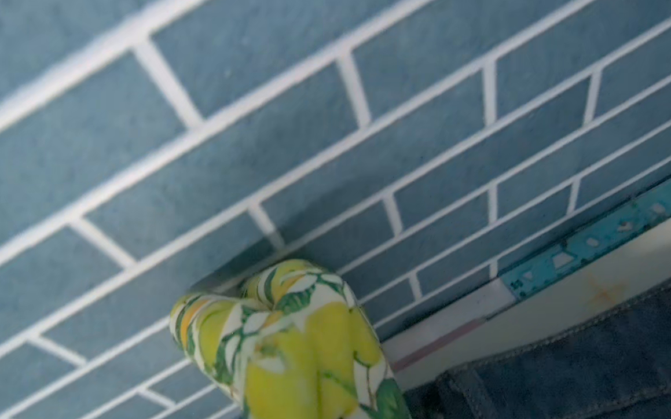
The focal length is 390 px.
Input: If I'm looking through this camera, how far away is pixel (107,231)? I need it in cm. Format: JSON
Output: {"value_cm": 15.6}
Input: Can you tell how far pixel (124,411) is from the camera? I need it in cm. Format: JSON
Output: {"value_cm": 24.3}
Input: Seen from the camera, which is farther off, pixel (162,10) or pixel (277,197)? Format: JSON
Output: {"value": "pixel (277,197)"}
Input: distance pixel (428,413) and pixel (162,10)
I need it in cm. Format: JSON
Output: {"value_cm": 22.8}
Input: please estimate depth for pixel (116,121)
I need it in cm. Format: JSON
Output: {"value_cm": 13.0}
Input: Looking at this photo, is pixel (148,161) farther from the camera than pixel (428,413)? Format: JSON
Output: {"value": false}
